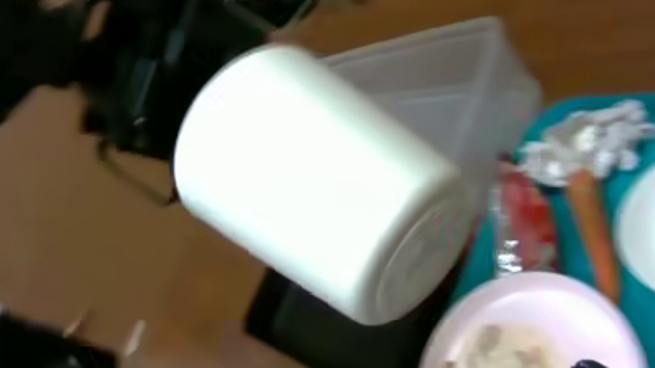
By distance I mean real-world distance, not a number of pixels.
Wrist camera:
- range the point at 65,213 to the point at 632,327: 826 millimeters.
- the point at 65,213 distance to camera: 887 millimeters.
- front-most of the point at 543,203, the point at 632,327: The point at 632,327.
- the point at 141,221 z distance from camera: 957 millimeters.
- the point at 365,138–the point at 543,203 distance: 361 millimeters.
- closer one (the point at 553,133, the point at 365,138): The point at 365,138.
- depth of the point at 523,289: 452 millimeters.
